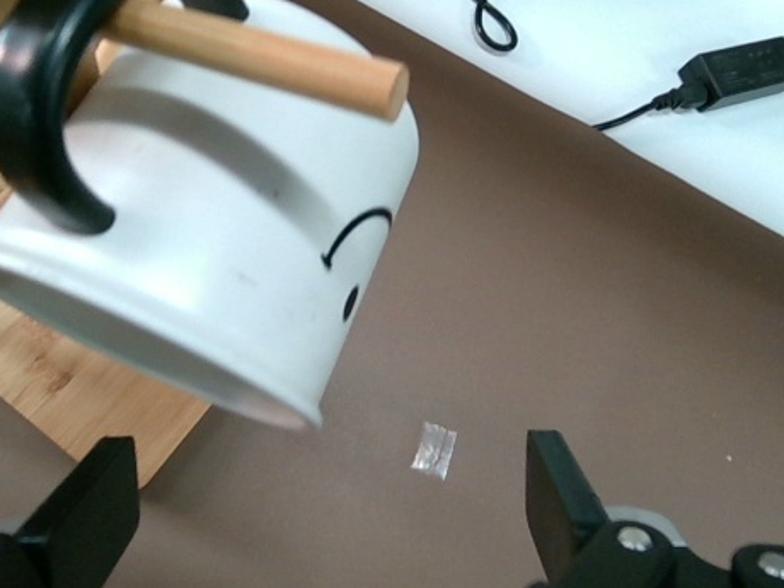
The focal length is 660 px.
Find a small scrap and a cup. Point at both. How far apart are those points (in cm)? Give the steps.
Small scrap: at (435, 450), depth ≈ 41.4 cm
Cup: at (201, 242), depth ≈ 13.3 cm
Gap in the image plane ≈ 16.5 cm
Depth gap = 41.4 − 13.3 = 28.1 cm
Straight-line distance = √(gap in the image plane² + depth gap²) = √(16.5² + 28.1²) = 32.6 cm
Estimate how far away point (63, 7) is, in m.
0.110
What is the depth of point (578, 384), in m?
0.453
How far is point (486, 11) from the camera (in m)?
0.570
